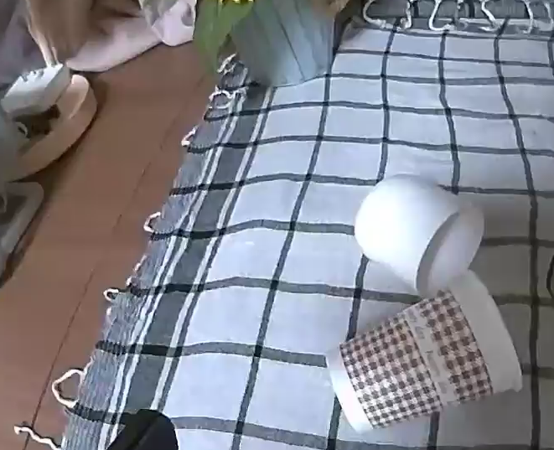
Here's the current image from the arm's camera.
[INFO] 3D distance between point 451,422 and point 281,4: 0.387m.
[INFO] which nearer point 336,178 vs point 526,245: Point 526,245.
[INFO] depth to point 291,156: 0.457m.
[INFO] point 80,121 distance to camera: 0.582m.
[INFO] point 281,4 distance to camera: 0.458m.
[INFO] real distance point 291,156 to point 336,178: 0.053m.
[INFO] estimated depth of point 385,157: 0.430m.
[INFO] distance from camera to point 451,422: 0.271m.
